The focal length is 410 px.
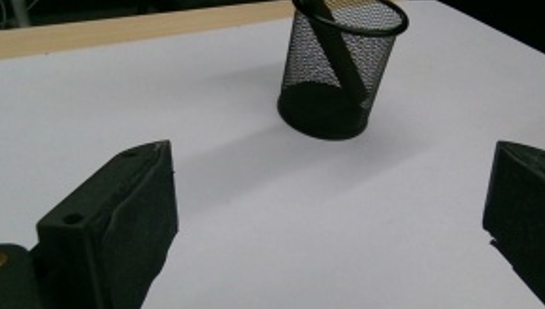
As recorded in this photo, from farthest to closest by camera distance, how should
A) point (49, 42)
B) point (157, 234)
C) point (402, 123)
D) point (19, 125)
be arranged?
1. point (49, 42)
2. point (402, 123)
3. point (19, 125)
4. point (157, 234)

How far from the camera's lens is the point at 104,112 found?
12.99 inches

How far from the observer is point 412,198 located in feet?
0.985

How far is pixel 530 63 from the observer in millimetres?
539

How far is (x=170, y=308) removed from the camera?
21.5cm

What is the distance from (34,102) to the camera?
328mm

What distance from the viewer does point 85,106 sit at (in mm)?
332

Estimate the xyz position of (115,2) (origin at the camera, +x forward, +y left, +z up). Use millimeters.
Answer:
(1959, 716, 699)

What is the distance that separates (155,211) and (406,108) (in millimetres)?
351

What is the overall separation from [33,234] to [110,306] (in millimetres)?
195

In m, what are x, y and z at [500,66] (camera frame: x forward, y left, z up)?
(0.511, -0.297, 0.114)

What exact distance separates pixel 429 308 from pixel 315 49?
189 millimetres

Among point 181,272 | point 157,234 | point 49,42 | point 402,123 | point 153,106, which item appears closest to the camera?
point 157,234

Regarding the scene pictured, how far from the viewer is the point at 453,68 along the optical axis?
48.3cm

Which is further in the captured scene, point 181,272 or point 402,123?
point 402,123

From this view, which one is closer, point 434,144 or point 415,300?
point 415,300

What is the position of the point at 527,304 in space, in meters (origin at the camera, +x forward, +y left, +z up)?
(0.241, -0.160, -0.094)

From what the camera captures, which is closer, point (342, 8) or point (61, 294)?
point (61, 294)

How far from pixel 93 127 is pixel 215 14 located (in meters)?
0.295

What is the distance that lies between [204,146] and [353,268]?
0.143 metres

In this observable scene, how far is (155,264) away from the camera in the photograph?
9.3 centimetres

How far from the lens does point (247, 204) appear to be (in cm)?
27.7

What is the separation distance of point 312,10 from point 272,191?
0.131m
